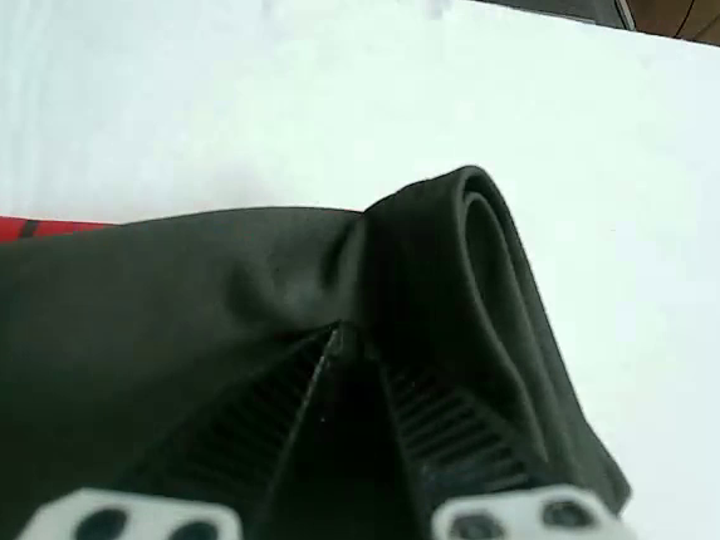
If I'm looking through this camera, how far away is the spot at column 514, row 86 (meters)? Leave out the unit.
0.253
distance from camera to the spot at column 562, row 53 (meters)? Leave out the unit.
0.270
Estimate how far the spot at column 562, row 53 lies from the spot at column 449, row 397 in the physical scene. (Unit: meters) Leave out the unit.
0.224
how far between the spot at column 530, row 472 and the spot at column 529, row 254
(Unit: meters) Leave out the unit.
0.145
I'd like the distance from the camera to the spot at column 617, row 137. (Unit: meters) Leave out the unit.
0.259
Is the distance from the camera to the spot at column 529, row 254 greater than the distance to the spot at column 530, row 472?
yes
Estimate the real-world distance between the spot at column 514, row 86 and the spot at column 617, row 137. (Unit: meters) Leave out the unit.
0.055
